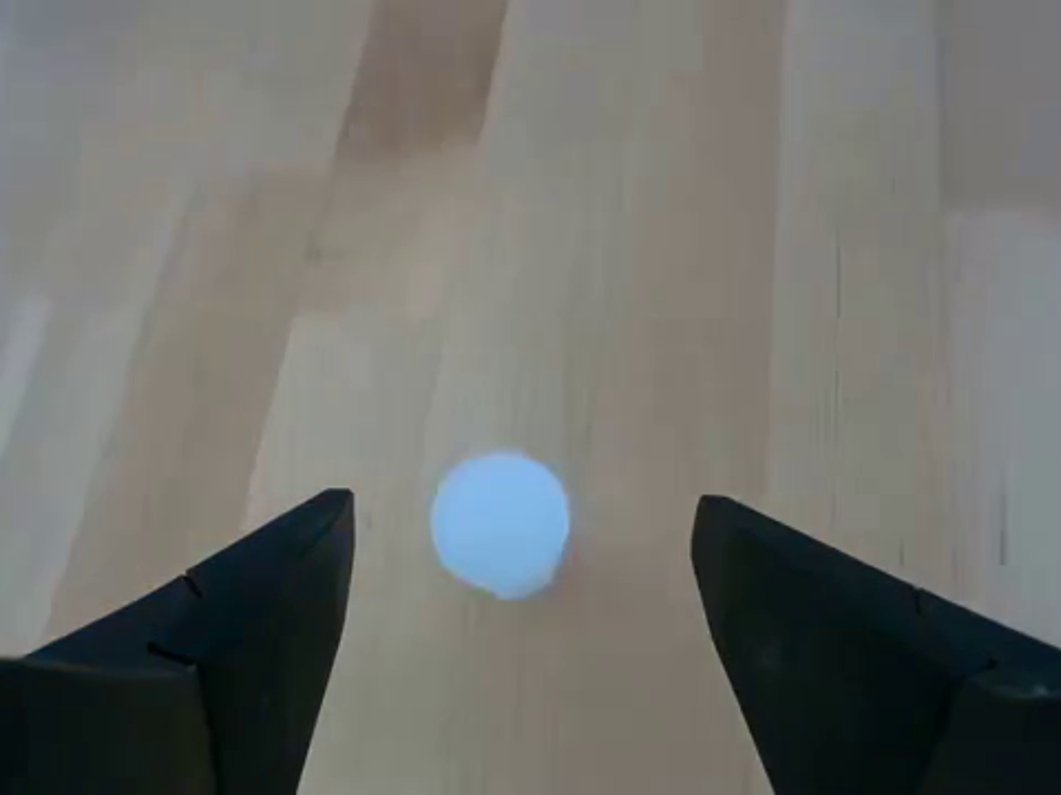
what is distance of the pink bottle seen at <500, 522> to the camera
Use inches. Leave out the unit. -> 5.3
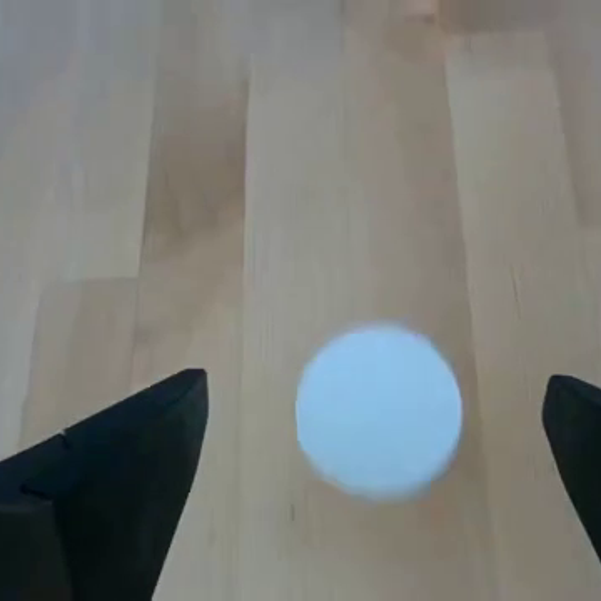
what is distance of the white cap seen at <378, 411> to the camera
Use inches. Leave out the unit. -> 5.7
